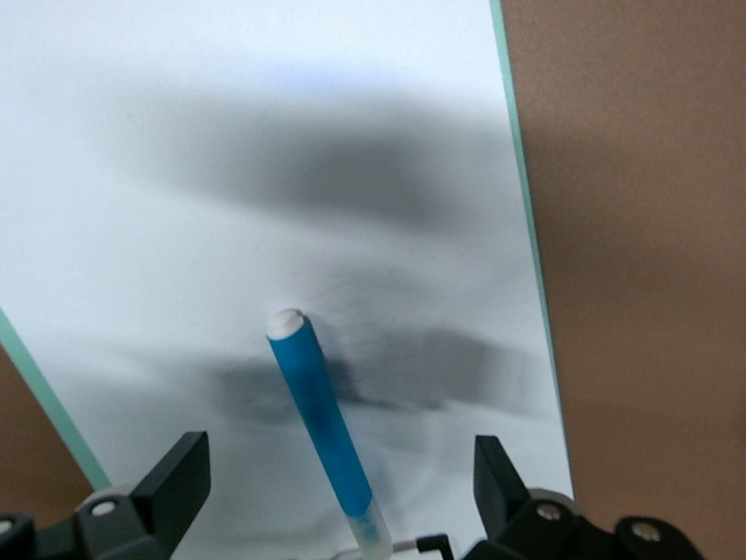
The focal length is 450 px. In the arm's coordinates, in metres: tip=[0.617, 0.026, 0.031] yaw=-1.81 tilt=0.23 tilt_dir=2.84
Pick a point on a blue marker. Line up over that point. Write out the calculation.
Blue marker: pixel (322, 426)
Spot straight below the gripper: (351, 396)
Gap right in the image ≈ -0.011 m
Gap up in the image ≈ -0.008 m
Image right, in the arm's axes = (cos(yaw), sin(yaw)) = (cos(-1.81), sin(-1.81)) = (-0.237, -0.972)
Image up, in the arm's axes = (-sin(yaw), cos(yaw)) = (0.972, -0.237)
Move = gap right × image right + gap up × image up = -0.011 × (-0.237, -0.972) + (-0.008) × (0.972, -0.237) = (-0.005, 0.013) m
Goal = tip + move = (0.617, 0.026) + (-0.005, 0.013) = (0.612, 0.039) m
Length of the move = √((-0.005)² + 0.013²) = 0.014 m
Lined up before the move (within 0.02 m)? 0.014 < 0.02, so yes
